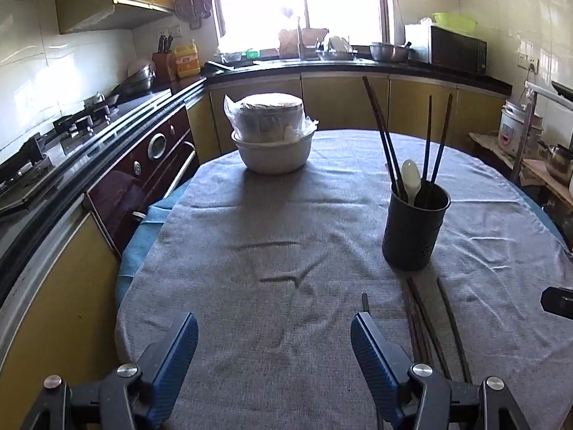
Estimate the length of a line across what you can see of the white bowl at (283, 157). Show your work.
Physical size ~ 15.0 cm
Opposite edges: (240, 153), (310, 152)
Size in pixels = sqrt((310 - 240)**2 + (153 - 152)**2) = 70 px
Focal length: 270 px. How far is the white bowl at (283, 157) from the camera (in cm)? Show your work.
Depth = focal length * physical size / size in pixels = 270 * 15.0 / 70 = 57.9 cm
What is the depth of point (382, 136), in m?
0.285
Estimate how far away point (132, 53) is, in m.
1.246
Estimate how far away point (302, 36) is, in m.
1.291
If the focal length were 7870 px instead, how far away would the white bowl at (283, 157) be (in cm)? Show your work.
Depth = focal length * physical size / size in pixels = 7870 * 15.0 / 70 = 1686.4 cm
